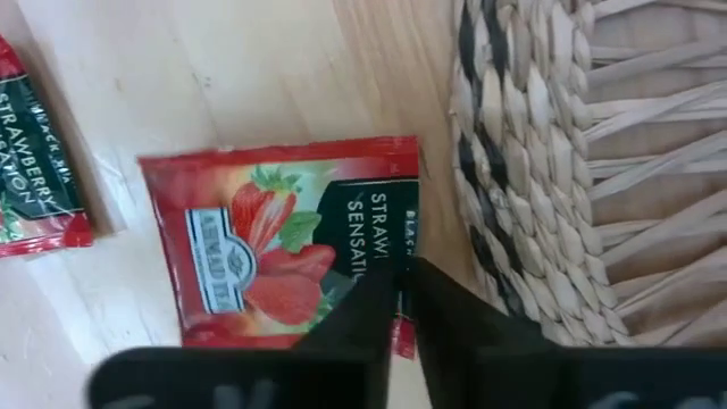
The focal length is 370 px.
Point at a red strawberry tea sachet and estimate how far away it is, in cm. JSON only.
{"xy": [281, 216], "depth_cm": 8.7}
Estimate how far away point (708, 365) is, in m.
0.035
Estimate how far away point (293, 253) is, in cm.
9.0
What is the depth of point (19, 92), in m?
0.086
